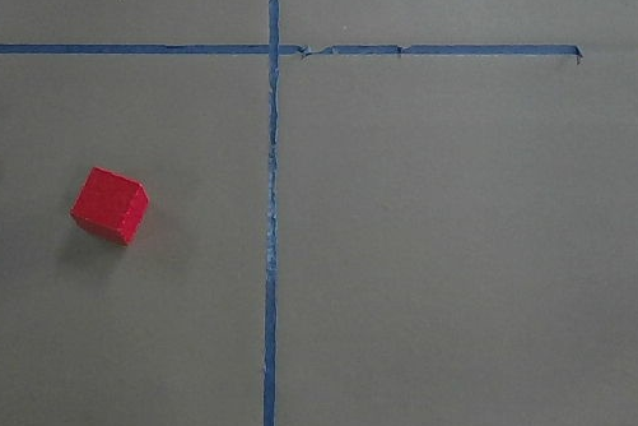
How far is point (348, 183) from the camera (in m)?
0.850
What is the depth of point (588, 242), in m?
0.827
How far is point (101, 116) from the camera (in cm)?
86.9
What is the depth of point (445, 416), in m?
0.774
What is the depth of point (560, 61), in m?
0.898
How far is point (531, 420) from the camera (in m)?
0.770
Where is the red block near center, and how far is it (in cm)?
(110, 204), 78.6 cm
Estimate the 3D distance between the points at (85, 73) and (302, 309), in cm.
32.0
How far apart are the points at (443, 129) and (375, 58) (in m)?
0.101
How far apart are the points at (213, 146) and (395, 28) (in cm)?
22.2
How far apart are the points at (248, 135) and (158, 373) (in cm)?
23.7
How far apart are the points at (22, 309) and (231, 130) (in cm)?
25.4
